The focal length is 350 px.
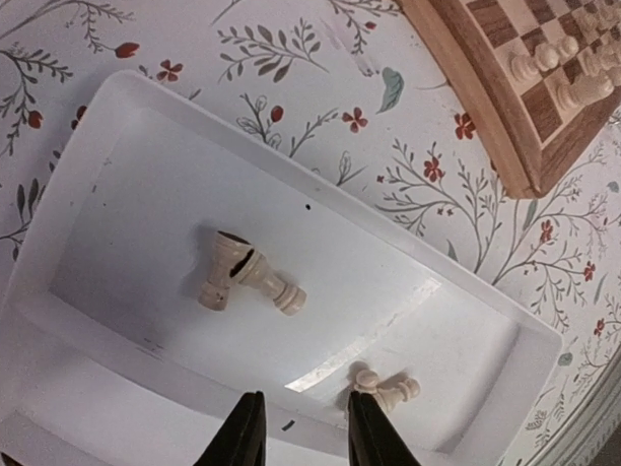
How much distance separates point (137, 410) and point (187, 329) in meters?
0.05

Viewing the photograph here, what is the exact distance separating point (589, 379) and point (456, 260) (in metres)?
0.22

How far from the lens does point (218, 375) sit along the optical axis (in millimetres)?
150

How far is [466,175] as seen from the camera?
0.18 m

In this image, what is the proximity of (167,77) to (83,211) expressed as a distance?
0.238ft

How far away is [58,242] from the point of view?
0.403 ft

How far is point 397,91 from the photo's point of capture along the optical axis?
16.8 cm

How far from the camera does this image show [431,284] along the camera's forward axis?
0.575 feet

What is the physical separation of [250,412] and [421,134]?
154 millimetres

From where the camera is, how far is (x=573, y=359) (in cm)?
21.8

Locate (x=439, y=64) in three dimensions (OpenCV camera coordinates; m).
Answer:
(0.074, -0.095, 0.172)

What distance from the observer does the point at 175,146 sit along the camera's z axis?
14.2 centimetres

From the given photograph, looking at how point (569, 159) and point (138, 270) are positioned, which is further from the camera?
point (569, 159)

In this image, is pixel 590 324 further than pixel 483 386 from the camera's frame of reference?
Yes

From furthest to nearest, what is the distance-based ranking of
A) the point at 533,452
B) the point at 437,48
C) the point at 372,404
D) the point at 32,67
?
1. the point at 533,452
2. the point at 437,48
3. the point at 32,67
4. the point at 372,404

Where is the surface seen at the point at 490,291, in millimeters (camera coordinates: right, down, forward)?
(94, 31, 163)

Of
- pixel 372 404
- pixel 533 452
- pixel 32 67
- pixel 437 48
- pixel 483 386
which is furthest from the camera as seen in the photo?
pixel 533 452

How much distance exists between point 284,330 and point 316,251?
0.131 ft

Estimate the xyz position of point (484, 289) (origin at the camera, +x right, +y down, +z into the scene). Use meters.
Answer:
(0.091, 0.030, 0.165)

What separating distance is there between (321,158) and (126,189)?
0.09m

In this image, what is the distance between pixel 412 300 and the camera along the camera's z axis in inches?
6.78

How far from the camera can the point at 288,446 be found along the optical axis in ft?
0.53

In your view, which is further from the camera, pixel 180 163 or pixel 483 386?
pixel 483 386
